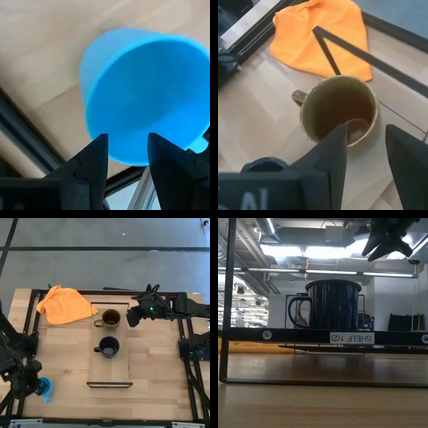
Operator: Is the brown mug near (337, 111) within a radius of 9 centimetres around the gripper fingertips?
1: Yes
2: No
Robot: 2
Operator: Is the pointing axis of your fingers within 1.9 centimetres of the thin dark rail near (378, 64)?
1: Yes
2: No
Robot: 2
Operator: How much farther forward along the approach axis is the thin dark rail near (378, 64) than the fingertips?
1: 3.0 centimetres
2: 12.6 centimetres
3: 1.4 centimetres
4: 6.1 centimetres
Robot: 2
